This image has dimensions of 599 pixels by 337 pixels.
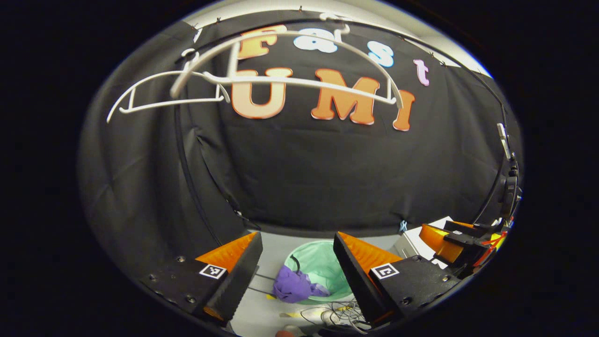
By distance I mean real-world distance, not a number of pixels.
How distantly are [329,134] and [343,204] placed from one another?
1.715 ft

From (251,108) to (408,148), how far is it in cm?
93.2

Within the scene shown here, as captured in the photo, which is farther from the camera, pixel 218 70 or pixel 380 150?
pixel 380 150

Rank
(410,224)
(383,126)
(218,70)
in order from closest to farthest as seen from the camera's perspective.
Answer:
(218,70)
(383,126)
(410,224)

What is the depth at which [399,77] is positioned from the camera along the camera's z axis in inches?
21.25

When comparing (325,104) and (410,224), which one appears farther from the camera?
(410,224)

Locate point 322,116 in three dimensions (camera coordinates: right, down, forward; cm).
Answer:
(12.2, -29.8, 69.3)

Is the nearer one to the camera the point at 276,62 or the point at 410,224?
the point at 276,62

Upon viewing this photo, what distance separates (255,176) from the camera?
2.792ft

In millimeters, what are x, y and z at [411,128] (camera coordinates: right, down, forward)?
(675, -282, 670)

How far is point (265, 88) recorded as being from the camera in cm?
61.5

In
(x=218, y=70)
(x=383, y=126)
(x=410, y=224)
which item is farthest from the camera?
(x=410, y=224)

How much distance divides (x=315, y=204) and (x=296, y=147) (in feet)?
1.42

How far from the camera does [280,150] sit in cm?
77.1

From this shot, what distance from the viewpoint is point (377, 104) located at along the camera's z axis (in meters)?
0.64

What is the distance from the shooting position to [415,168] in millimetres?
761

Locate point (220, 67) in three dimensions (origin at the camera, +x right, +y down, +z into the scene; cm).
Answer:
(-39.0, -58.5, 50.5)

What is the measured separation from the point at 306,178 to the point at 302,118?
376mm

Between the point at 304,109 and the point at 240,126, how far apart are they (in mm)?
343

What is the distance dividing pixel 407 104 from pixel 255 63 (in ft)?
2.80

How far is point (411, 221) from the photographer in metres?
0.91

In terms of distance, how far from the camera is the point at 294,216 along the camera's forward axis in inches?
38.64

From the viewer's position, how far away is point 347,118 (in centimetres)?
69.1
